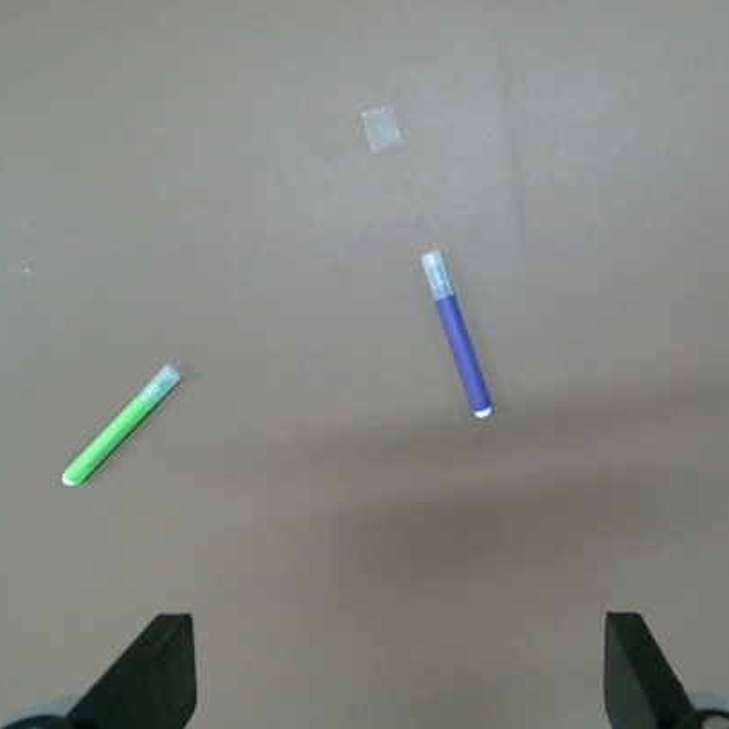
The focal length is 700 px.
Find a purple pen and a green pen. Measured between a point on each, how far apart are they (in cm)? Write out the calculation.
Purple pen: pixel (432, 260), depth: about 52.8 cm
Green pen: pixel (137, 411), depth: about 55.4 cm
Gap in the image plane: about 26.3 cm
Depth gap = 55.4 - 52.8 = 2.6 cm
Distance = sqrt(gap in the image plane^2 + depth gap^2) = sqrt(26.3^2 + 2.6^2) = 26.4 cm
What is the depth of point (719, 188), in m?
0.515
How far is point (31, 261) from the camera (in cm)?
54.9
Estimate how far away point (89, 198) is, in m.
0.540
